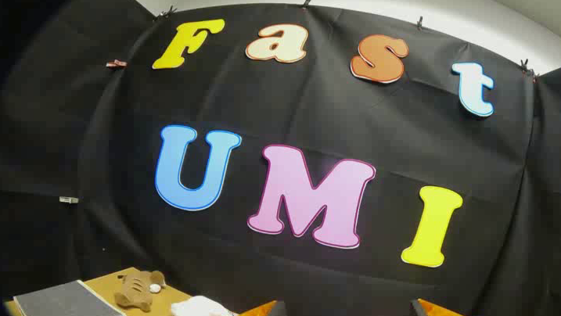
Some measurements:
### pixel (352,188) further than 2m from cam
no

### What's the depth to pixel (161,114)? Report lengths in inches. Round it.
Somewhere near 38in.

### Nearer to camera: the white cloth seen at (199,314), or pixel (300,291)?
I'd say the white cloth seen at (199,314).

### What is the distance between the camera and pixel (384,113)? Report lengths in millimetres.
About 799mm.

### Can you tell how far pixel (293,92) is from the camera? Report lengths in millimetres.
Roughly 868mm.

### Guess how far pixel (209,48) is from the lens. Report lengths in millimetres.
That's 994mm.

